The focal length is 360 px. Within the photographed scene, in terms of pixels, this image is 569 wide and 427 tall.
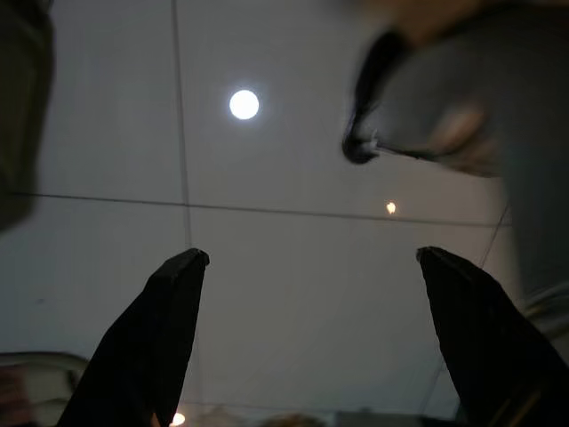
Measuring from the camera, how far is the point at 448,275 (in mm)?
93

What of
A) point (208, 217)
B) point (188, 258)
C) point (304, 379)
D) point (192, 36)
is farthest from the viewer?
point (304, 379)

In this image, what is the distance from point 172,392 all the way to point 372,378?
0.87 metres

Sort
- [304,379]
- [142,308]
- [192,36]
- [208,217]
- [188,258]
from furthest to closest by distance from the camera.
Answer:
[304,379] > [208,217] > [192,36] > [188,258] > [142,308]

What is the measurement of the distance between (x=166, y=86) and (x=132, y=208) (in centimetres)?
21.9

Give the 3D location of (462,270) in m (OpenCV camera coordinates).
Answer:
(0.042, 0.014, 0.089)

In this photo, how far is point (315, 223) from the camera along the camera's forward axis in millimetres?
646

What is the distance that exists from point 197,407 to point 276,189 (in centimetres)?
60.7

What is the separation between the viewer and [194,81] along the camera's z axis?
53.5 cm

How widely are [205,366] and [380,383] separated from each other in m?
0.41

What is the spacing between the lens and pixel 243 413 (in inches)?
35.06

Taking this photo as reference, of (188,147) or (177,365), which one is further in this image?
(188,147)

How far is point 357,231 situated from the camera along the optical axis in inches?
25.67

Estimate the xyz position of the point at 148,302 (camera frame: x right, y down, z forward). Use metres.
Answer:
(-0.030, 0.019, 0.077)

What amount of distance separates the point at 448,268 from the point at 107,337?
0.08 meters

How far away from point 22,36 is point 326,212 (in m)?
0.49

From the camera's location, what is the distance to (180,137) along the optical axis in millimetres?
573

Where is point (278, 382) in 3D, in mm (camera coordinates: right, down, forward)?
(-24, 389, 846)

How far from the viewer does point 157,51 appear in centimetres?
51.4

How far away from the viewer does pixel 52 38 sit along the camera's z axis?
1.603 feet

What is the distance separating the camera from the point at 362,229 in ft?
2.13

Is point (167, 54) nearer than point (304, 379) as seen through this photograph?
Yes

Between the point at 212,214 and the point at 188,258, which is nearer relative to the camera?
the point at 188,258
